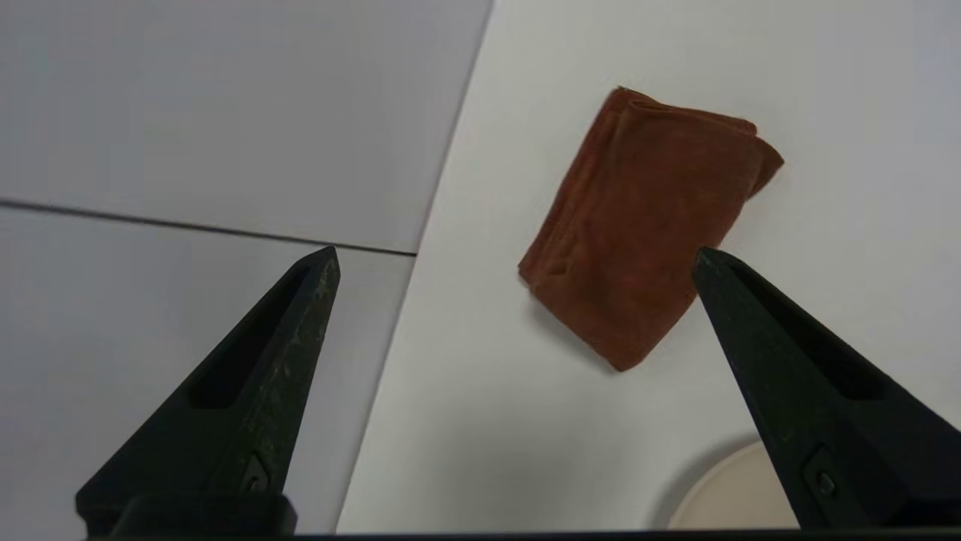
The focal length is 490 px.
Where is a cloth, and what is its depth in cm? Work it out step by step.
Position in the image: (672, 164)
Endpoints: (567, 326), (707, 112)
Apparent size = sqrt((707 - 567)^2 + (326 - 112)^2) = 256 px
Real size ≈ 15.6 cm
Distance = focal length * real size / apparent size = 490 * 15.6 / 256 = 29.9 cm
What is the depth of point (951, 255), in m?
0.243
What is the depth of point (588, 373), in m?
0.340
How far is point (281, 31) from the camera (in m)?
0.369
